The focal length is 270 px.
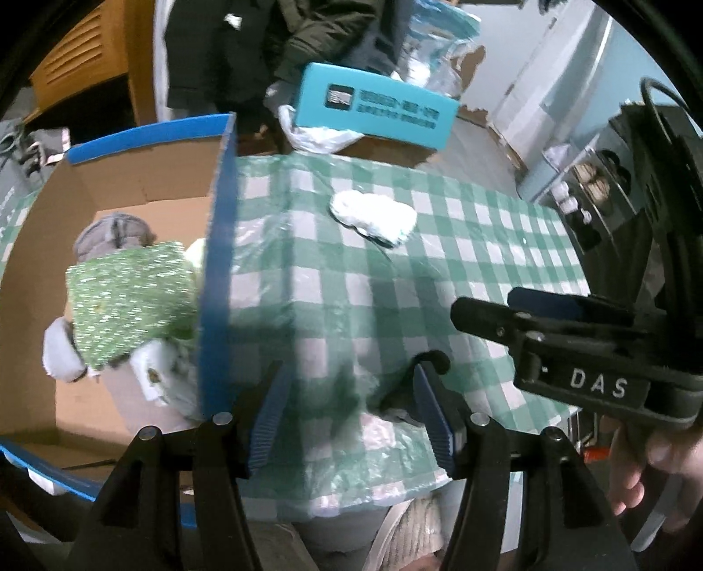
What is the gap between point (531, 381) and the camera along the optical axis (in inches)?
2.70

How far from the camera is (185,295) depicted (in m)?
0.164

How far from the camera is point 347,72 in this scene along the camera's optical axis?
37.6cm

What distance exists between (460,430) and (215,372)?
13.9 centimetres

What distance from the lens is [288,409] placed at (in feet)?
0.664

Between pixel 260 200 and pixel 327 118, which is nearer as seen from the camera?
pixel 260 200

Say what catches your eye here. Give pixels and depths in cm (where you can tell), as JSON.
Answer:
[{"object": "sparkly green cloth", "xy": [128, 299], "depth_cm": 13.1}, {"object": "blue-sided cardboard box", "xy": [218, 264]}]

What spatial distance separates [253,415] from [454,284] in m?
0.308

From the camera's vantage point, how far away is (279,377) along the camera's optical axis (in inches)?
4.06

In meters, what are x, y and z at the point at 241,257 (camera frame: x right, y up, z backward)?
(-0.111, 0.040, -0.258)

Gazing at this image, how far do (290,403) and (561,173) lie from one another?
143.5 cm

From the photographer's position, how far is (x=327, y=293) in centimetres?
25.9

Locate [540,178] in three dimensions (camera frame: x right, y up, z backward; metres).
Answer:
(0.968, 0.599, -1.024)

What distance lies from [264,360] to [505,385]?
0.906ft

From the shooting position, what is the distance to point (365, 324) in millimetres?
264

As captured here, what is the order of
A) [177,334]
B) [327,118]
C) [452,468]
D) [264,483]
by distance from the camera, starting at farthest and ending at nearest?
1. [327,118]
2. [264,483]
3. [177,334]
4. [452,468]

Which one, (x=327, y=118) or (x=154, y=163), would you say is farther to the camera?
(x=327, y=118)

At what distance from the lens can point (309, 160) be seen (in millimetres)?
319
